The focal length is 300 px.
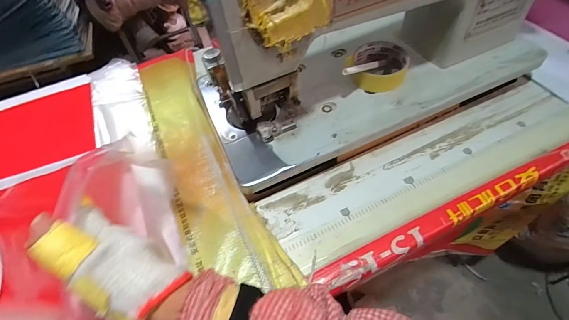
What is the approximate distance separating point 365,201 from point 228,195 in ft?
0.593

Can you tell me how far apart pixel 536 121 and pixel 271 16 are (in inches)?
16.78

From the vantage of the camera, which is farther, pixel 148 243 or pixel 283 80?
pixel 283 80

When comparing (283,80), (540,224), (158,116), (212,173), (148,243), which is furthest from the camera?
(540,224)

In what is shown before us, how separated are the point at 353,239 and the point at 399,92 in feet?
0.726

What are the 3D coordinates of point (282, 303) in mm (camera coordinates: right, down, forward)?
(-1, 107, 224)

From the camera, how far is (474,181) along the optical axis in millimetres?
396

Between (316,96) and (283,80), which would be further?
(316,96)

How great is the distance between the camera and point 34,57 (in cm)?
134.3

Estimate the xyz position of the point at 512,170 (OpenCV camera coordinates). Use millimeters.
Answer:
(305, 14, 402)

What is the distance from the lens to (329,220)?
388mm

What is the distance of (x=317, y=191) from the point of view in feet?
1.355

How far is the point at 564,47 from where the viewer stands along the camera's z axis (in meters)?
0.533

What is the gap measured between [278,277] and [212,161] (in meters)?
0.181

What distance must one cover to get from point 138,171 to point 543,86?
24.00 inches

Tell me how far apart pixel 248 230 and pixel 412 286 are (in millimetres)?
965

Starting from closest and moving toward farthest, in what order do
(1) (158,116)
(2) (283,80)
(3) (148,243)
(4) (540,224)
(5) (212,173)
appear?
(3) (148,243)
(2) (283,80)
(5) (212,173)
(1) (158,116)
(4) (540,224)

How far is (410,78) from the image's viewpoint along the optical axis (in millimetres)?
442

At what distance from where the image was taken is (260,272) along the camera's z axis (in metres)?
0.338

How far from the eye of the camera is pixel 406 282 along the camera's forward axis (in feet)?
3.604

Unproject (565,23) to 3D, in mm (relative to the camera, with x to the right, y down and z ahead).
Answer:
(485, -236, 519)

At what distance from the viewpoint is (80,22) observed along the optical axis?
1.410m

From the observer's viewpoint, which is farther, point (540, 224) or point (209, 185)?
point (540, 224)
